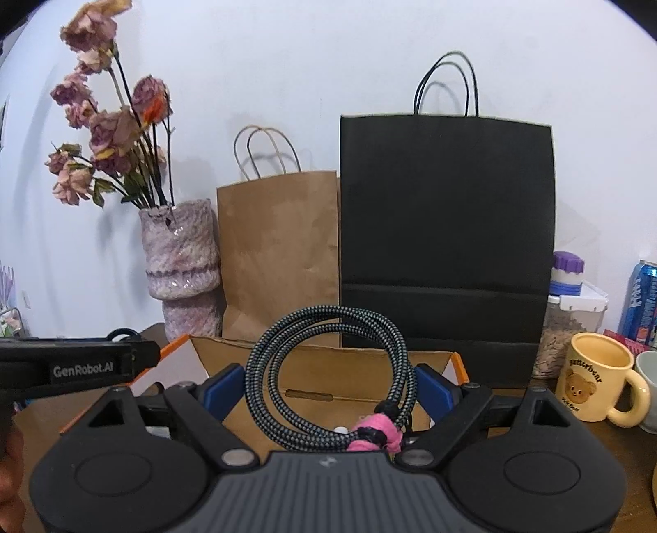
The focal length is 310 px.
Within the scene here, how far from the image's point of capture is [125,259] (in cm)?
61.2

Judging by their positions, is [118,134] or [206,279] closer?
[118,134]

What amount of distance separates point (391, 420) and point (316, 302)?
31.5cm

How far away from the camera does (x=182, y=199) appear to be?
1.688 feet

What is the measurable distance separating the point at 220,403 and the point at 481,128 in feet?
1.133

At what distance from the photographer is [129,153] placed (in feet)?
1.064

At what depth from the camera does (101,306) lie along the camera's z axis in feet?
2.291

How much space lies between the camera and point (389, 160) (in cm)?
30.9

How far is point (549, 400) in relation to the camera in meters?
0.070

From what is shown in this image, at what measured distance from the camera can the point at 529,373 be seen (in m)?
0.325

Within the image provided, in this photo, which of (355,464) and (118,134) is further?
(118,134)

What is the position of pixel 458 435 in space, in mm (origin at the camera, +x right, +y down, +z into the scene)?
(31, 34, 63)

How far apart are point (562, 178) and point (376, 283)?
34.2cm

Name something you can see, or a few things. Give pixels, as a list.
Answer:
- yellow mug (600, 381)
- pink tie (389, 428)

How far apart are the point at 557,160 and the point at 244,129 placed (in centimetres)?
50.6

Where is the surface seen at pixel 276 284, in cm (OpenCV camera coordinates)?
(-7.7, -1.6, 43.2)

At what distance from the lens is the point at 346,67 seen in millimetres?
371

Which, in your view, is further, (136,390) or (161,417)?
(136,390)
